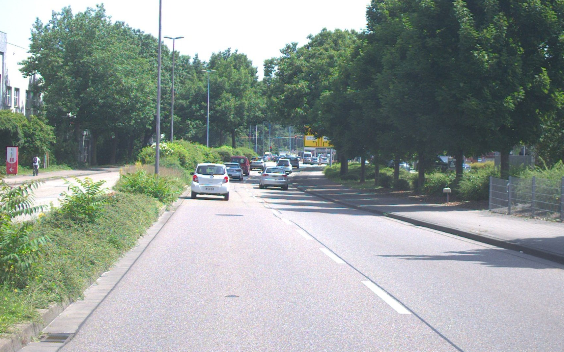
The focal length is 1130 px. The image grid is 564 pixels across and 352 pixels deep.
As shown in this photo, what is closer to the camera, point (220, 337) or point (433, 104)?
point (220, 337)

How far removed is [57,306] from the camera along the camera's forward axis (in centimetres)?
1086

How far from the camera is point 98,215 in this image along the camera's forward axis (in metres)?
18.9

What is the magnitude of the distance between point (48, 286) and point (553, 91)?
95.0 ft

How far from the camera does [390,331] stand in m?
10.5

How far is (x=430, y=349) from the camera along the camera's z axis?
31.0 feet

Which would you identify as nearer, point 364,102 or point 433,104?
point 433,104

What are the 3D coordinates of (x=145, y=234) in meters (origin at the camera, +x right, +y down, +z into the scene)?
(-2.43, 1.04, 20.04)

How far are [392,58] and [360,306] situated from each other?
3645 centimetres

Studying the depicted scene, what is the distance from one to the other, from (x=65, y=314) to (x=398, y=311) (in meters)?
3.47

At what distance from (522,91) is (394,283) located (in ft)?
77.6

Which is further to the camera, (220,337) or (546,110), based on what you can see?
(546,110)

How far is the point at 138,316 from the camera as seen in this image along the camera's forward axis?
36.6ft

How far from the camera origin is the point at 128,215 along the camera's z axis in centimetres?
2233

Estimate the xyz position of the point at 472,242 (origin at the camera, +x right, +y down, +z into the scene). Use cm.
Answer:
(392, 135, 2319)

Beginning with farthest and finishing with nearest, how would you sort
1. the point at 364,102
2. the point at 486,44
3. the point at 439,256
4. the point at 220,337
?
1. the point at 364,102
2. the point at 486,44
3. the point at 439,256
4. the point at 220,337

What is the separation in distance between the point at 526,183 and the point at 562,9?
26.0ft

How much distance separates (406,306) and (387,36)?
118 ft

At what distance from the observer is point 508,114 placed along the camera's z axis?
122ft

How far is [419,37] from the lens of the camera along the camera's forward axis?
38889 millimetres

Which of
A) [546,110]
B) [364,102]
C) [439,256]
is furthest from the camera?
[364,102]

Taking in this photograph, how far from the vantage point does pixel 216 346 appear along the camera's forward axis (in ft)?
30.9

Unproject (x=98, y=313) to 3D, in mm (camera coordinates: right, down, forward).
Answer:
(-1872, 1393, 11495)
